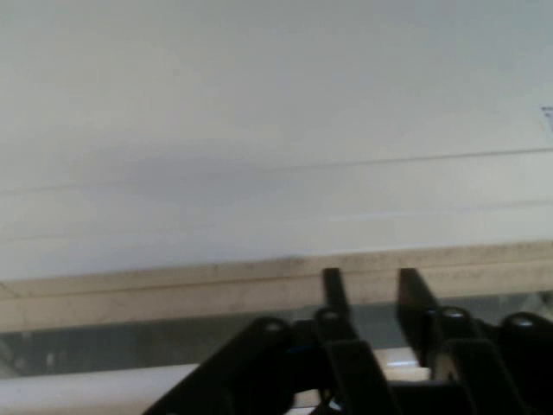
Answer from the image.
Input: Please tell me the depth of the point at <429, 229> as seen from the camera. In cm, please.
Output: 25.6 centimetres
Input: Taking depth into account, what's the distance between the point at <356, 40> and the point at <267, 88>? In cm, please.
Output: 7.2 centimetres
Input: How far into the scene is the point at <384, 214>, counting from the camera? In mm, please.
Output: 261 millimetres
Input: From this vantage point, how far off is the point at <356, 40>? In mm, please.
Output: 343 millimetres
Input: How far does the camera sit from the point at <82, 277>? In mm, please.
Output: 247 millimetres
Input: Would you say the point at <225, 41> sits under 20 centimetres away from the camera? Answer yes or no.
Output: no
